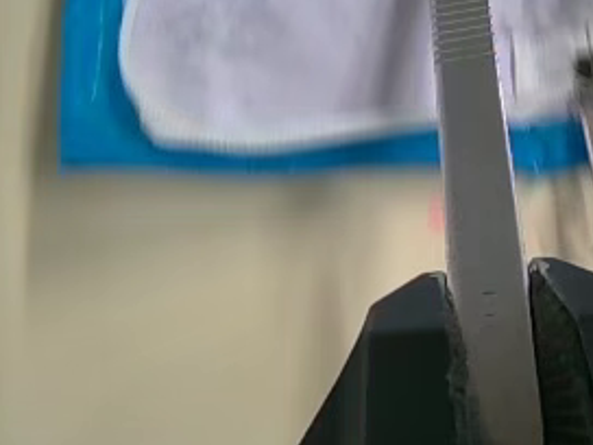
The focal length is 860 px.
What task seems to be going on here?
Picking up or moving an item
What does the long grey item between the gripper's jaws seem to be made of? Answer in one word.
Metal
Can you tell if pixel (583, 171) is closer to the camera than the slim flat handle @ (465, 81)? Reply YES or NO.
NO.
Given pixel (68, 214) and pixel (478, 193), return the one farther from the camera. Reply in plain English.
Of pixel (68, 214) and pixel (478, 193), the one farther from the camera is pixel (68, 214).
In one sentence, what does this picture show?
A black gripper holds a long, flat, grey object with ridges near its far end, above a pale surface and a blue-edged tray or mat with something whitish on it.
